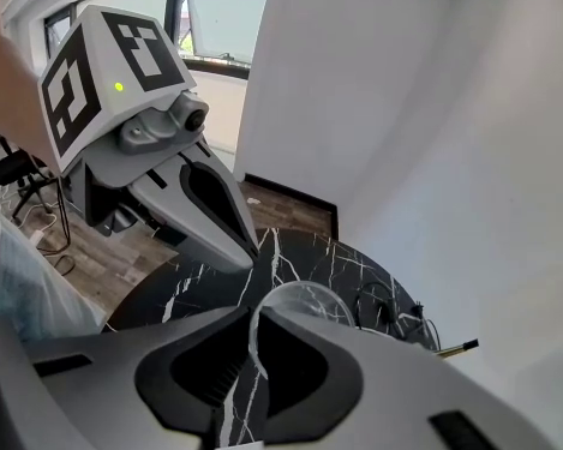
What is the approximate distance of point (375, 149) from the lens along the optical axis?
127.0 centimetres

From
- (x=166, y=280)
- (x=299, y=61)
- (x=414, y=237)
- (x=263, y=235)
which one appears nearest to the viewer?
(x=166, y=280)

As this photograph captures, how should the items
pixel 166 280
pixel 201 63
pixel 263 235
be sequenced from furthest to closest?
pixel 201 63 > pixel 263 235 > pixel 166 280

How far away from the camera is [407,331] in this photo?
39.8 cm

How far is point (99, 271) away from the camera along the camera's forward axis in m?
0.79

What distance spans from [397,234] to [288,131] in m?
1.04

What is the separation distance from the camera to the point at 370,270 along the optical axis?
49.3 centimetres

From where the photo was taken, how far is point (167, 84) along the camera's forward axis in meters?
0.07

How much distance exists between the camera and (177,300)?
0.30 meters

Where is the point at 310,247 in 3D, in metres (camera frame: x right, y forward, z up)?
(0.077, 0.482, -0.061)

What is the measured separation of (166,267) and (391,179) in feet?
3.89

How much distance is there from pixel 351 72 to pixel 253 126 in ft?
2.62

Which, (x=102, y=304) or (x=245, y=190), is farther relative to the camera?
(x=245, y=190)

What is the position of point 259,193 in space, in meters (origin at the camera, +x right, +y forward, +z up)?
(-0.200, 1.679, 0.294)

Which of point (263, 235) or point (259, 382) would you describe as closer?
point (259, 382)

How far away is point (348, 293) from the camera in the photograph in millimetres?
425

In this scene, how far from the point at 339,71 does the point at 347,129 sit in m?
0.40

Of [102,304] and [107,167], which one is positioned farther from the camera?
[102,304]

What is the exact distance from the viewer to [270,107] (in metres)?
1.19

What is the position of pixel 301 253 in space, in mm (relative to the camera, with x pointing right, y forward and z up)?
(53, 463, -73)

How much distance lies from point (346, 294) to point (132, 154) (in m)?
0.47

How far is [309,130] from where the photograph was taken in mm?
1274

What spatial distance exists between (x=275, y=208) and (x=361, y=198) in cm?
73.2
